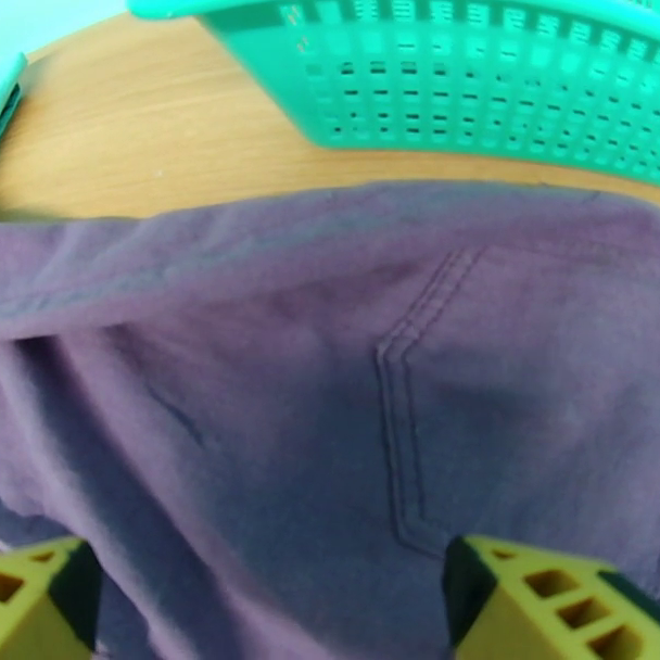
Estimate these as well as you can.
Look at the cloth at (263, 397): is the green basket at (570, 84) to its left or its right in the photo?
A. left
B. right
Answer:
B
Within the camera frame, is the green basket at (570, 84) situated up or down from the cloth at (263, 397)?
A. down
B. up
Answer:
B
